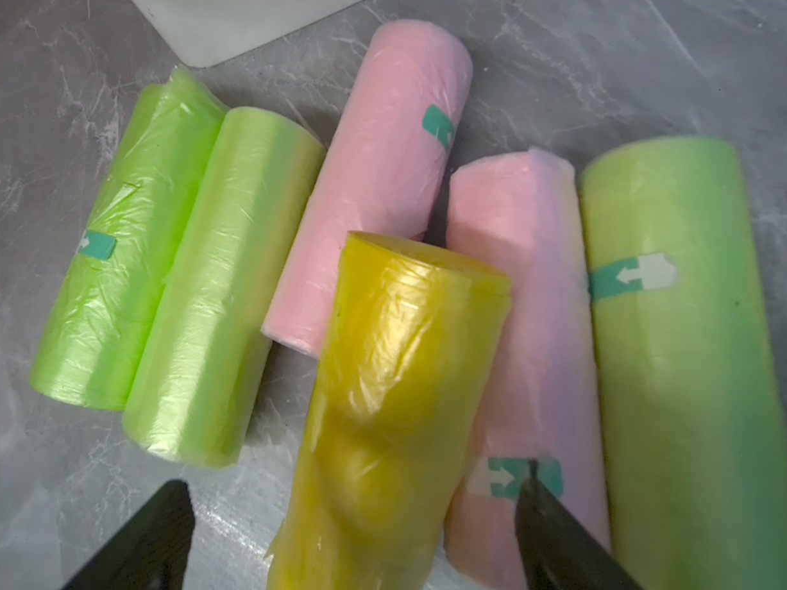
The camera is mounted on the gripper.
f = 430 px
Q1. to reach the pink roll located at (381, 174) the gripper should move how much each direction in its frame
In millimeters, please. Roughly is fine.
A1. right: 10mm, then up: 42mm, then forward: 95mm

Q2. Along the approach direction, how far must the gripper still advance to reach the yellow roll located at (420, 310)? In millimeters, please. Roughly is fine.
A2. 29mm

Q3. As seen by the hand camera, should the hand move up or down to line up on the yellow roll located at (420, 310)?
A3. up

Q4. Compute the lateral displacement of the yellow roll located at (420, 310) from the center of the fingertips. In millimeters, please. Roughly is fine.
A4. right: 17mm

